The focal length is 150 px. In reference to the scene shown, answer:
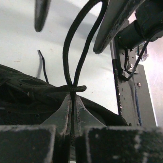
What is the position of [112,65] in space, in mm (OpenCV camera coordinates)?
(81, -43, 389)

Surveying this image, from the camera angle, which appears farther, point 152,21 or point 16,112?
point 152,21

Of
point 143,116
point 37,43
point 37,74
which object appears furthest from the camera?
point 143,116

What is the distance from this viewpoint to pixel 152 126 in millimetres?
386

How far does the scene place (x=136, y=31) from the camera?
375 mm

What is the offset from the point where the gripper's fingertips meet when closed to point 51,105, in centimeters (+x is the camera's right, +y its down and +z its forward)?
(-2.4, 0.8, 0.7)

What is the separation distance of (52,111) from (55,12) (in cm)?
27.9

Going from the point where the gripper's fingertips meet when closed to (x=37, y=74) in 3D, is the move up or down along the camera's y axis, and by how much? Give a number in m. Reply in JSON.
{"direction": "up", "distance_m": 0.032}

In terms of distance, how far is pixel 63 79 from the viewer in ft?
0.97

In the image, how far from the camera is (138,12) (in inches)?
13.66

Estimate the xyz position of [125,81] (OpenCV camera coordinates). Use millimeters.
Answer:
(115, 0, 390)

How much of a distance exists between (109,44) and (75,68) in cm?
15.0

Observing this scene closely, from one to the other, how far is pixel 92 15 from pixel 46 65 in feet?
0.75

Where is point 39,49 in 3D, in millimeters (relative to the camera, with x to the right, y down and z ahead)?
(-84, -64, 292)

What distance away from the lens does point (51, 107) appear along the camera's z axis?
6.14 inches

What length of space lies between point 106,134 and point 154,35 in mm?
363

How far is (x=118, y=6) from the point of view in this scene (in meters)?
0.09

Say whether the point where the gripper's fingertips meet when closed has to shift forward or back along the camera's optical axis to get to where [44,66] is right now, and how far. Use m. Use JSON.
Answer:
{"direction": "forward", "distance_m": 0.133}

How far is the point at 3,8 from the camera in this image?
27.8cm

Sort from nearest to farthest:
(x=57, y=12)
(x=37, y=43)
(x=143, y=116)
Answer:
(x=37, y=43)
(x=57, y=12)
(x=143, y=116)

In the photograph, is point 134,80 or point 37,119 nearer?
point 37,119

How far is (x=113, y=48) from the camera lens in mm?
414

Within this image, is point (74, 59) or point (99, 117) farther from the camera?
point (74, 59)

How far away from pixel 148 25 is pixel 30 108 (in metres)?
0.31

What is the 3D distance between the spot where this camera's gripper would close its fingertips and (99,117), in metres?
0.08

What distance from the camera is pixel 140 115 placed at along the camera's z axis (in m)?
0.37

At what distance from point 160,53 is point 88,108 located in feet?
1.50
